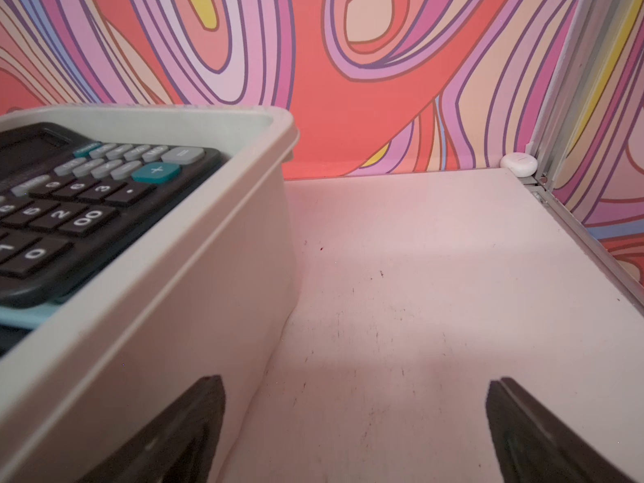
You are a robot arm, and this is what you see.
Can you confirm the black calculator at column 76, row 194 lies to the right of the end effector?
No.
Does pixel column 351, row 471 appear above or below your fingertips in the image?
Below.
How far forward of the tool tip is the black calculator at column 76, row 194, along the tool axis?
7 centimetres forward.
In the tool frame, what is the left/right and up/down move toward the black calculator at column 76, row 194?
15 centimetres left / 4 centimetres up.
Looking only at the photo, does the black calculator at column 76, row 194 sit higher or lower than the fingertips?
Higher.
